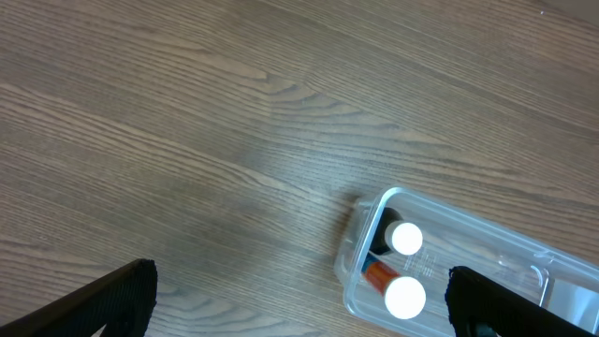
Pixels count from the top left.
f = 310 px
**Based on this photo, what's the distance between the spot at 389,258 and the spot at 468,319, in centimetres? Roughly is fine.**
32 cm

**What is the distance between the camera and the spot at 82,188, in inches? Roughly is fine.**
14 in

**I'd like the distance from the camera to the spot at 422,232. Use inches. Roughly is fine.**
16 in

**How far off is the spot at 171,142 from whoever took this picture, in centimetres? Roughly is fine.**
36 cm

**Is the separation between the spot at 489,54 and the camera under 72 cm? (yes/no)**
Yes

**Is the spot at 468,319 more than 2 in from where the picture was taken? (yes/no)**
Yes

